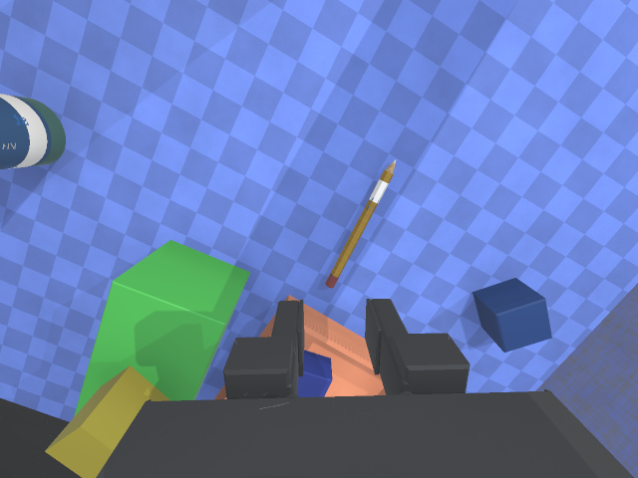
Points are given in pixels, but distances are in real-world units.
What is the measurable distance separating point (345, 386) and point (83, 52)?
1.279 feet

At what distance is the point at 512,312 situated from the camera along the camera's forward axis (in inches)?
10.48

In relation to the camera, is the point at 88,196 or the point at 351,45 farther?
the point at 88,196

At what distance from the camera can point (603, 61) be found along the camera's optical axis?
245mm

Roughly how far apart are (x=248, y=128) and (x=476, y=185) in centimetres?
20.6

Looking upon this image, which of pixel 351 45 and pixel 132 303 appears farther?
pixel 351 45

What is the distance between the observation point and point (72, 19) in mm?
232

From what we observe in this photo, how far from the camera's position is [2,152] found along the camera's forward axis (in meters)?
0.21

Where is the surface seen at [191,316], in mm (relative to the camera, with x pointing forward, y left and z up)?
(212, 88, -53)

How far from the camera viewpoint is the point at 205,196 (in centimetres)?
27.5

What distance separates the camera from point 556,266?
30.1 cm

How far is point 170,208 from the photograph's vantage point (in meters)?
0.28

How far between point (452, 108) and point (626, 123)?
0.15m

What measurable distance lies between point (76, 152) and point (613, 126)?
1.505 ft

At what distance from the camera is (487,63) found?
0.24m

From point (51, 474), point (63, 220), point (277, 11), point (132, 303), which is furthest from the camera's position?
point (51, 474)

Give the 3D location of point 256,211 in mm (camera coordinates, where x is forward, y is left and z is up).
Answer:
(280, 57, 25)
